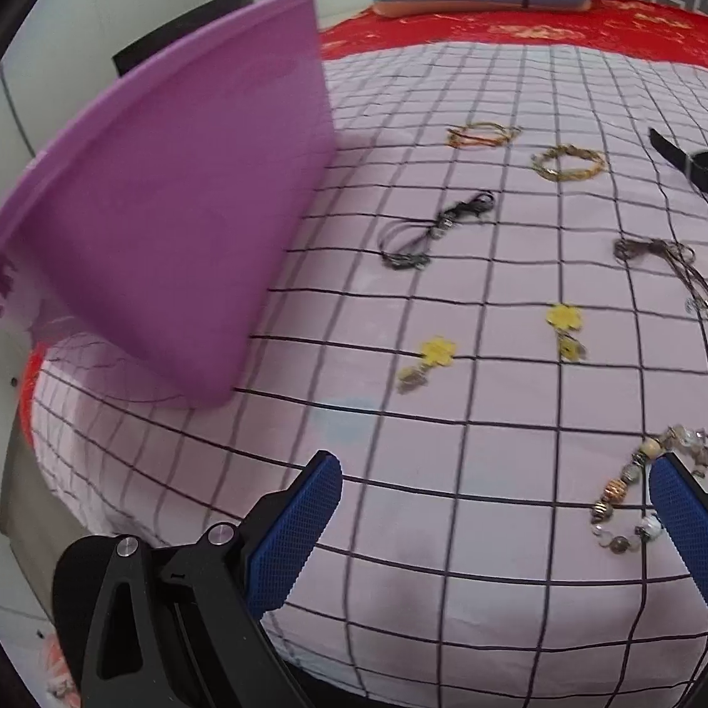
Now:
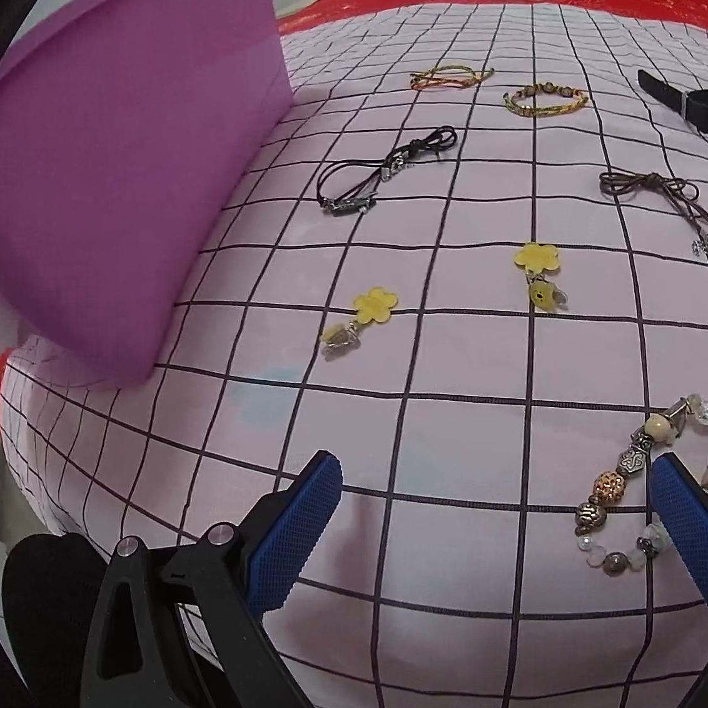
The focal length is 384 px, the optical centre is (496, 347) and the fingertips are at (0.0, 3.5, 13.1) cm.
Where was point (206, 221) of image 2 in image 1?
[273, 262]
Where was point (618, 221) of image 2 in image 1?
[627, 284]
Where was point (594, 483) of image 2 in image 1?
[605, 486]
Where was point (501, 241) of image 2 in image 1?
[535, 301]
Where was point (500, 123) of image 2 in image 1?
[530, 186]
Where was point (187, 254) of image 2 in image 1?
[259, 292]
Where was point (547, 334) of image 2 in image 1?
[572, 378]
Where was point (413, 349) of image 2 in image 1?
[470, 387]
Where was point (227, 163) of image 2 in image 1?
[287, 207]
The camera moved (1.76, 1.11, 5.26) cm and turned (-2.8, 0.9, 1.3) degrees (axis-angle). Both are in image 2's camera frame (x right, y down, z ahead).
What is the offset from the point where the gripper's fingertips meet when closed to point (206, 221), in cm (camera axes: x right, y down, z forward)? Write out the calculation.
Same point in image 1: (273, 262)
Lens distortion: too large to triangulate
Estimated depth ≈ 18.4 cm
Right of the camera ≈ -18.6 cm
Down from the camera ≈ -8.0 cm
From the fingertips = (right, down, depth) − fingertips = (-18.6, -8.0, 18.4) − (0.0, 3.5, 13.1) = (-18.6, -11.5, 5.3) cm
Between the fingers? no
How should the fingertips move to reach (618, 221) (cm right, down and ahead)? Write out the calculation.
Same point in image 1: (627, 284)
Lens distortion: too large to triangulate
Estimated depth ≈ 18.9 cm
Right of the camera ≈ 6.4 cm
Down from the camera ≈ -6.7 cm
From the fingertips = (right, down, depth) − fingertips = (6.4, -6.7, 18.9) − (0.0, 3.5, 13.1) = (6.4, -10.2, 5.8) cm
Between the fingers? no
